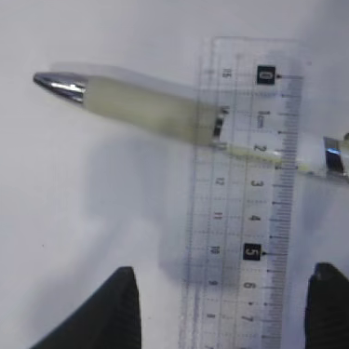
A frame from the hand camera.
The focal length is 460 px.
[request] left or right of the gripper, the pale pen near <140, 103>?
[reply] Left.
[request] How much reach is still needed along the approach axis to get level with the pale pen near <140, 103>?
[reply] Around 30 millimeters.
